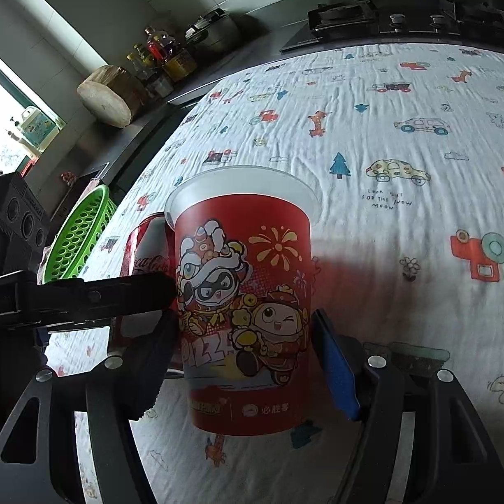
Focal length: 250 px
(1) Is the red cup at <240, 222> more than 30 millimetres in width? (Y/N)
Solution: Y
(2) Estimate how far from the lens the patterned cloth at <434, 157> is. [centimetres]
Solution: approx. 14.8 centimetres
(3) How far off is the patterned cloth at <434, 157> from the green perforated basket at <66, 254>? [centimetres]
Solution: approx. 73.5 centimetres
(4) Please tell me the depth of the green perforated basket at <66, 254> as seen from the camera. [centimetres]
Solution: approx. 54.6 centimetres
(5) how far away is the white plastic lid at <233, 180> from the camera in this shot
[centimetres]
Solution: approx. 10.6 centimetres
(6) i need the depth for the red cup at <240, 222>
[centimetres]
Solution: approx. 10.1 centimetres
